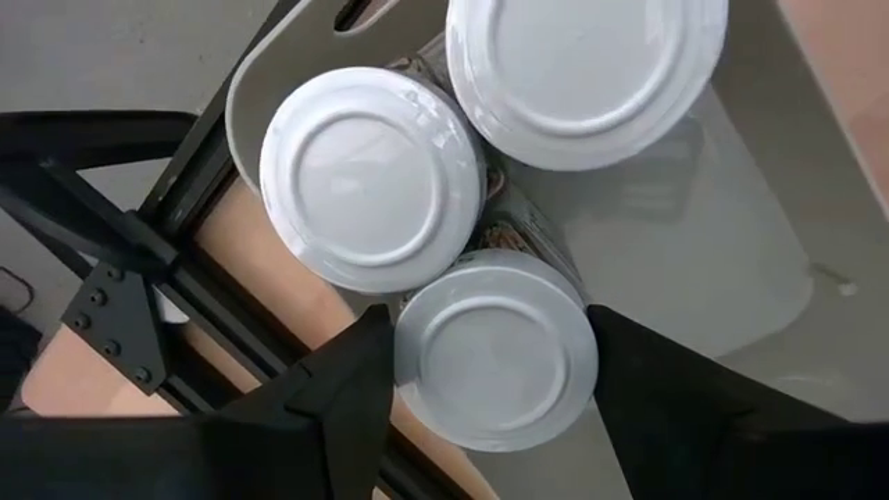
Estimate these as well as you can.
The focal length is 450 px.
Q1. From this vantage point, how far off is the white-topped jar seen at (371, 160)? In cm, please.
A1. Approx. 8.8 centimetres.

Q2. For the white-topped jar seen at (371, 160), what's the left/right correction for the gripper? In cm, please.
A2. Left: 2.5 centimetres.

Q3. How far vertically does the white-topped jar seen at (371, 160) sit from the gripper's forward line, in the gripper's own frame? In cm, please.
A3. Up: 4.3 centimetres.

